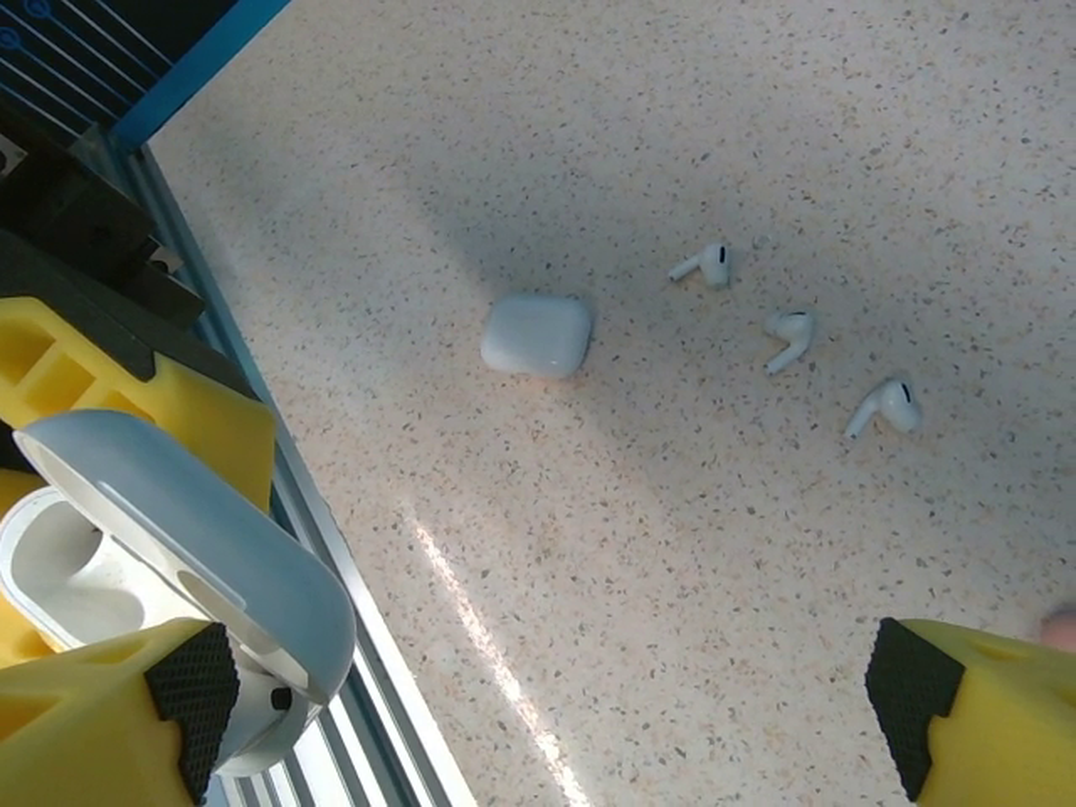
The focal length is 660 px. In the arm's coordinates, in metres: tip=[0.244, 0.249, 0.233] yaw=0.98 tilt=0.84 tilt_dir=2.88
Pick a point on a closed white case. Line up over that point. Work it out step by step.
Closed white case: pixel (538, 333)
Where the gripper would land: (721, 638)
Error right in the image ~ -0.079 m
Error up in the image ~ 0.153 m
Image right, in the arm's axes = (cos(yaw), sin(yaw)) = (cos(0.98), sin(0.98)) = (0.557, 0.830)
Image up, in the arm's axes = (-sin(yaw), cos(yaw)) = (-0.830, 0.557)
Move = error right * image right + error up * image up = -0.079 * (0.557, 0.830) + 0.153 * (-0.830, 0.557) = (-0.171, 0.020) m
Goal = tip + move = (0.244, 0.249) + (-0.171, 0.020) = (0.073, 0.269) m
Distance to move = sqrt((-0.171)**2 + 0.020**2) = 0.172 m
Lined up to begin with (within 0.02 m)? 0.172 >= 0.02, so no
